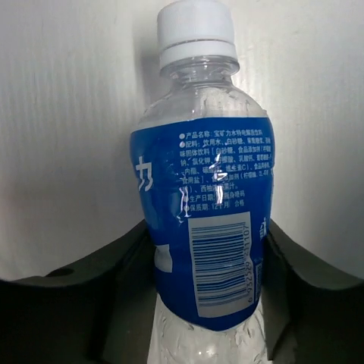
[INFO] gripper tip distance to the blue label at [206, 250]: 5.1 centimeters
